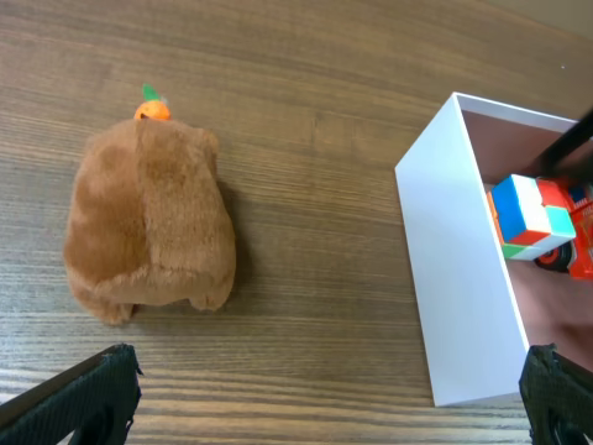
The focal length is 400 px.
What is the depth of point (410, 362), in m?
0.27
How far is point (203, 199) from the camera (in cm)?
18.7
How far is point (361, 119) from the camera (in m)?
0.36
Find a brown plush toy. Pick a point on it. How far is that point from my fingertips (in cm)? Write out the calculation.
Where the fingertips would meet: pixel (327, 365), depth ≈ 9.5 cm
Brown plush toy: pixel (151, 235), depth ≈ 17.4 cm
Forward = object depth - fingertip depth = 17.4 - 9.5 = 7.9 cm
Right of the fingertips ≈ -7.7 cm
Down from the fingertips ≈ -2.8 cm
Distance = √(forward² + right² + down²) = √(7.9² + (-7.7)² + (-2.8)²) = 11.4 cm
